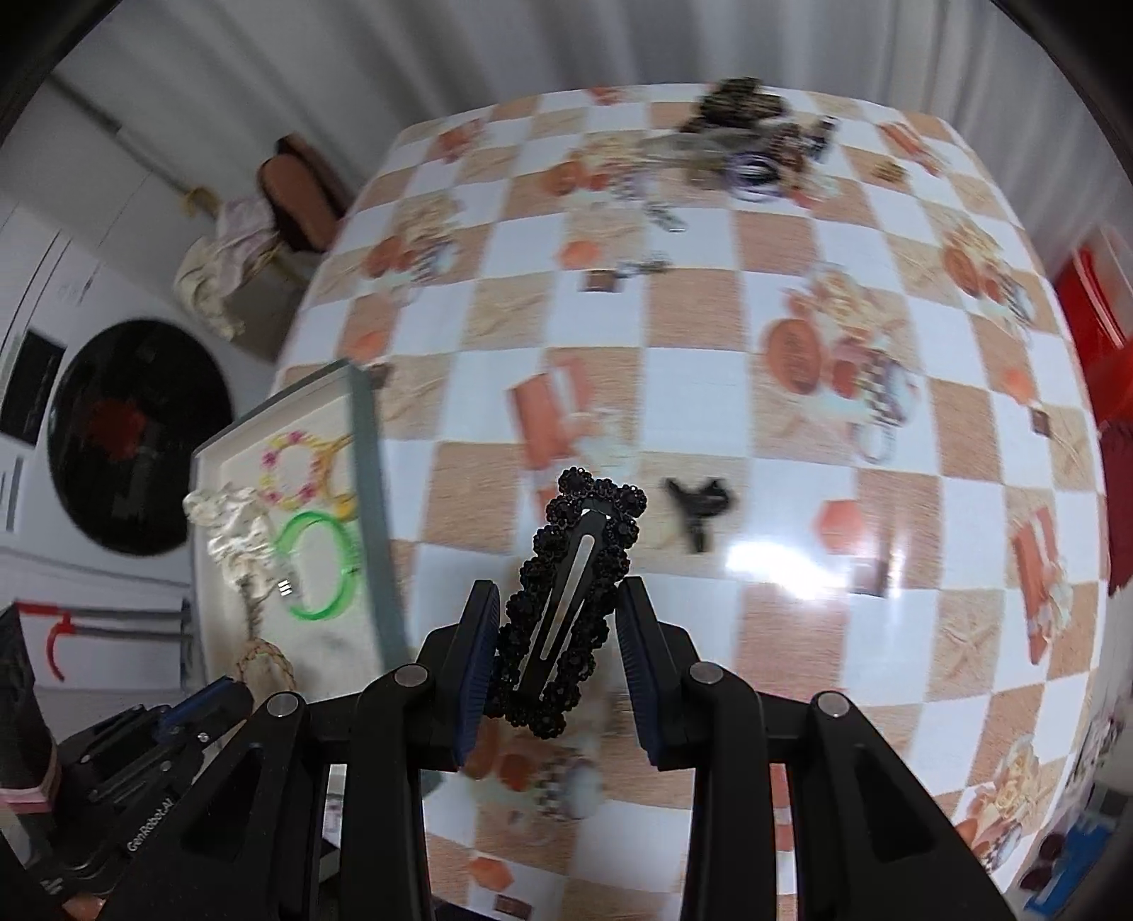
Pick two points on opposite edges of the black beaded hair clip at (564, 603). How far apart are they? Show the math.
Actual span ≈ 2.5 cm
Endpoints: (521, 586), (605, 619)
Apparent span = √((605 - 521)² + (619 - 586)²) = 90 px
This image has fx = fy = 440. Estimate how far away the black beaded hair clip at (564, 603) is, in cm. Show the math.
Depth = focal length · actual span / apparent span = 440 · 2.5 / 90 = 12.2 cm
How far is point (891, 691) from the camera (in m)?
0.168
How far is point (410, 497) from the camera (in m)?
0.274
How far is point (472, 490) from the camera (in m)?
0.263
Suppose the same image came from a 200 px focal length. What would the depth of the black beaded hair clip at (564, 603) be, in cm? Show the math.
Depth = focal length · actual span / apparent span = 200 · 2.5 / 90 = 5.6 cm
